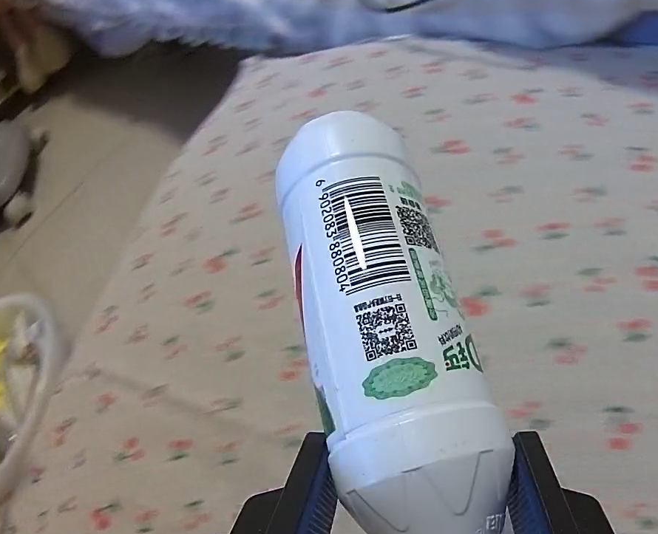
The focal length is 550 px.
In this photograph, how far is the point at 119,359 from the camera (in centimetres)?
31.2

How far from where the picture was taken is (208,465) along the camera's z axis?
9.67 inches

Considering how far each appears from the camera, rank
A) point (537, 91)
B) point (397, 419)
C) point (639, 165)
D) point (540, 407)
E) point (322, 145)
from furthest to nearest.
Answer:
point (537, 91) → point (639, 165) → point (540, 407) → point (322, 145) → point (397, 419)

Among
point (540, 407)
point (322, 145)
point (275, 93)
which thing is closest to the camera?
point (322, 145)

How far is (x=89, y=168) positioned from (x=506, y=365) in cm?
111.8

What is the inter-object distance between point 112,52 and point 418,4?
3.421 ft

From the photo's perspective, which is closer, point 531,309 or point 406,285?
point 406,285

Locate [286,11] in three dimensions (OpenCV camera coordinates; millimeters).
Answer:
(-56, -284, 571)

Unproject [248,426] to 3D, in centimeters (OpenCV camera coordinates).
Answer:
(-4.0, 7.4, 25.2)

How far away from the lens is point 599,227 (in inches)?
10.04

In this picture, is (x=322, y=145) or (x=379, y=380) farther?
(x=322, y=145)

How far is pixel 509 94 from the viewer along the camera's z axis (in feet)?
1.10

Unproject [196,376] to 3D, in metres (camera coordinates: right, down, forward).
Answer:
(-0.071, 0.056, 0.280)

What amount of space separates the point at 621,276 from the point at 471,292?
73 millimetres

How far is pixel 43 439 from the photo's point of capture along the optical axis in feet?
0.99

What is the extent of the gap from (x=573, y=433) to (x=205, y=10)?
69.4 cm

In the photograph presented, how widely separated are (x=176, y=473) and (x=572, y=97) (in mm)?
318

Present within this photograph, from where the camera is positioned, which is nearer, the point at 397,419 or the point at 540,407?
the point at 397,419

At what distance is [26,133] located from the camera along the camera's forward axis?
3.988 feet

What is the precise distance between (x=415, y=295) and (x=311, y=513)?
44 millimetres

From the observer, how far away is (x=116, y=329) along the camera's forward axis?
33.1 centimetres

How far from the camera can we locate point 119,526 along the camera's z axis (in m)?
0.24

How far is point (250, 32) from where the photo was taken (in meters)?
0.67
